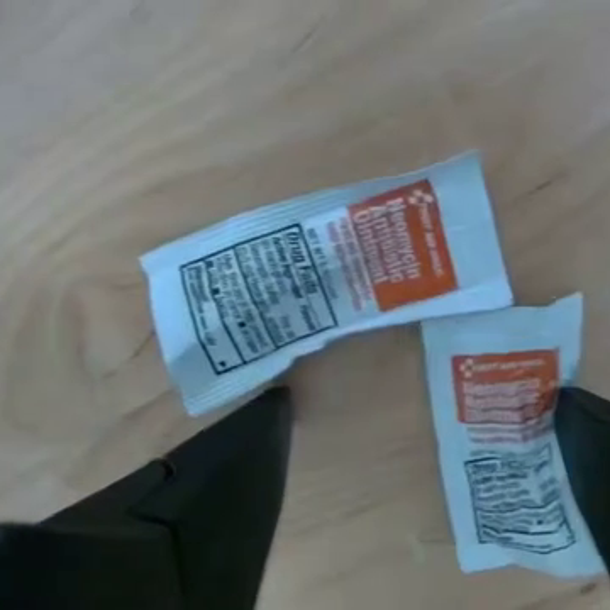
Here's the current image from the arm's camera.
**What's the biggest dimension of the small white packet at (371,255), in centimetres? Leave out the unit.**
6.3

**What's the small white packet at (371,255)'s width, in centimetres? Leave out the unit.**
2.5

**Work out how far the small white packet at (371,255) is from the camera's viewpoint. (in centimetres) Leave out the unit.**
9.5

